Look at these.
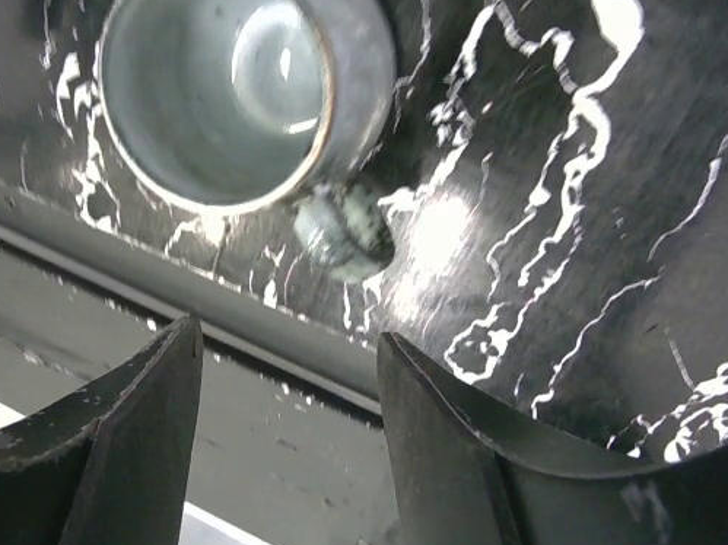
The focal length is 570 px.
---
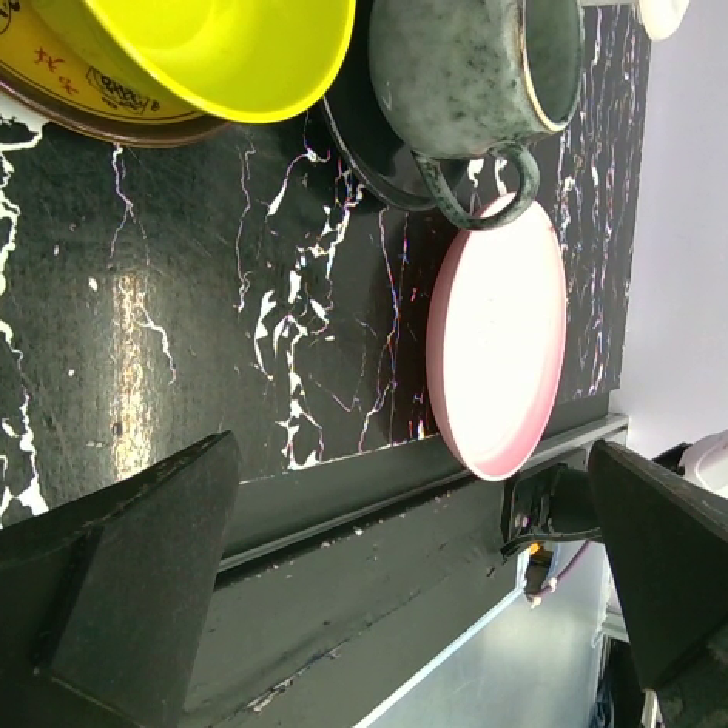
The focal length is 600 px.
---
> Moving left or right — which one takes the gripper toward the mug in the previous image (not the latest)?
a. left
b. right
a
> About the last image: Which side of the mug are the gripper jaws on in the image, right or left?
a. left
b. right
a
